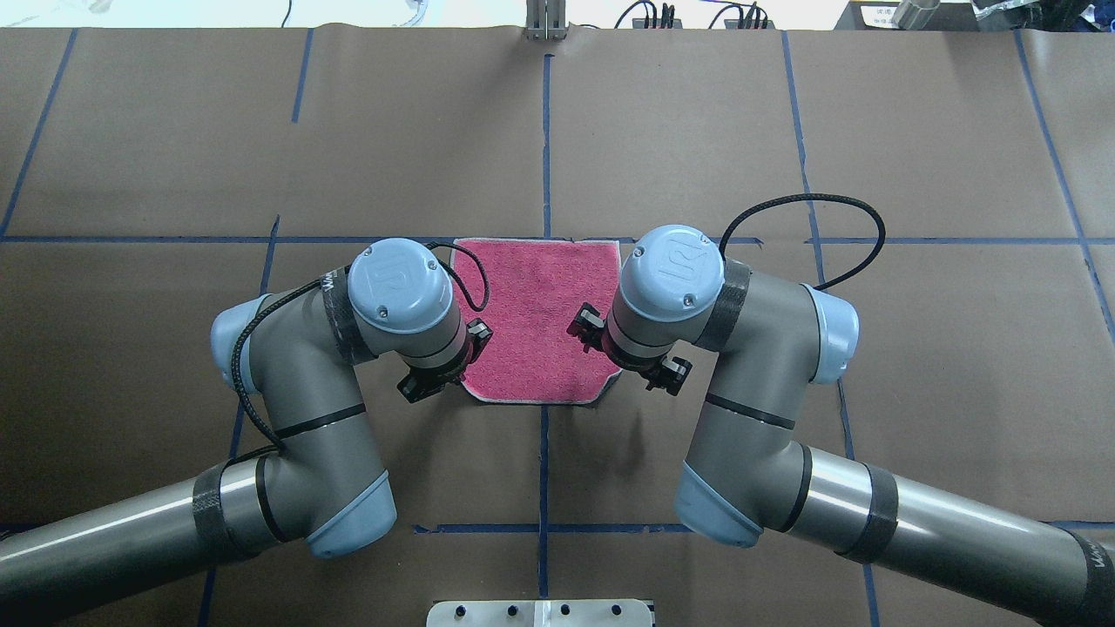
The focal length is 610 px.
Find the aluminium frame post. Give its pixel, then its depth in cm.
(545, 19), 99.1 cm
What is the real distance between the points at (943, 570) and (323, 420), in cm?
49.8
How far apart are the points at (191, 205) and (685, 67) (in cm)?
80.9
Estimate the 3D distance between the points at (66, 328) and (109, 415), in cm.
15.1
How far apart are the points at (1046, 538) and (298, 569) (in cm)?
75.3
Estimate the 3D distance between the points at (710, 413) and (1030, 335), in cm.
64.0
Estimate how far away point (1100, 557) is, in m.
0.461
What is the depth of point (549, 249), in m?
0.889
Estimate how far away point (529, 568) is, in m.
0.738
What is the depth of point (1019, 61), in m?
1.025
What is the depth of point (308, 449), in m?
0.485
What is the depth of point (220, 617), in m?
0.714
